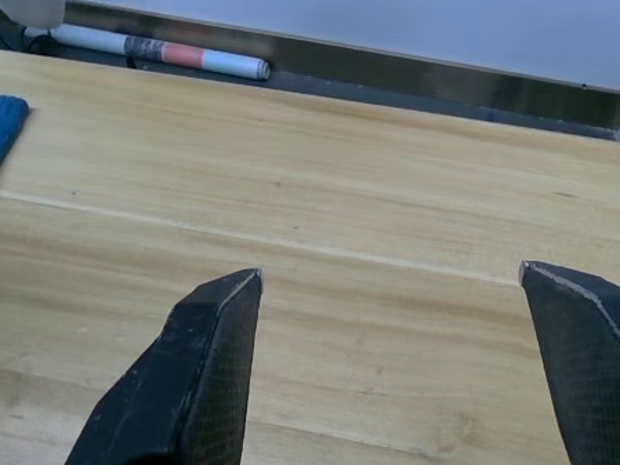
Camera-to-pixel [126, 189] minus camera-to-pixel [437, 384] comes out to 2.9 inches.
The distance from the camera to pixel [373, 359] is 9.6 inches.
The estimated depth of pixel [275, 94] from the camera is 14.0 inches.
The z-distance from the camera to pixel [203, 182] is 12.3 inches.
